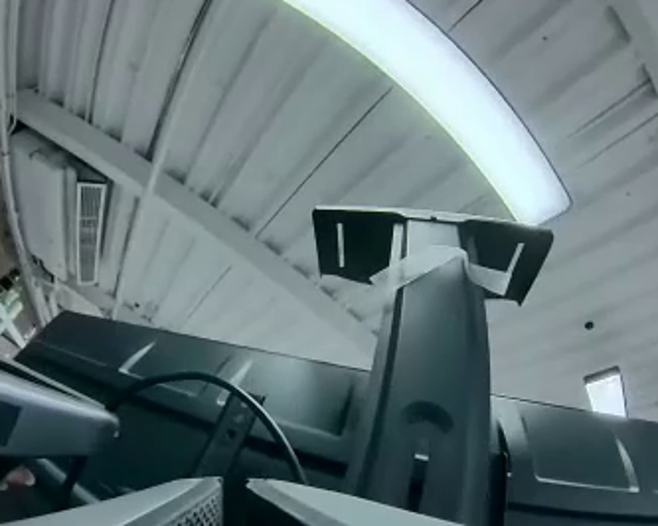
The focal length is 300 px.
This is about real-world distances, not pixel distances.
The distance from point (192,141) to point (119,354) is 4.6 feet.
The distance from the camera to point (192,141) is 4.7 feet.
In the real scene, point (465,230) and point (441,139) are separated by 3.7 feet, point to point.
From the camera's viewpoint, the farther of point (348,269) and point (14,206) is point (14,206).
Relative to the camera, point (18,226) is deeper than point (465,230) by 4.2 feet.
